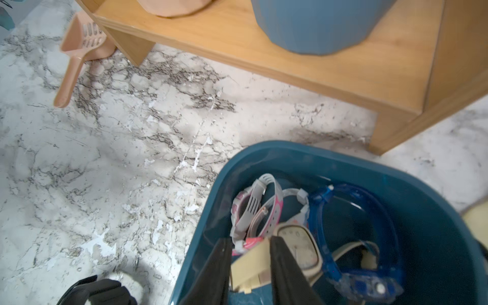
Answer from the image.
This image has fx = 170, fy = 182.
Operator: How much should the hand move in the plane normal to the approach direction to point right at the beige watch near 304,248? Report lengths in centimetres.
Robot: Right: 4.4cm, down: 3.2cm
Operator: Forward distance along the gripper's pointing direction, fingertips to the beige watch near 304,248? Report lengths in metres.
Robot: ~0.023m
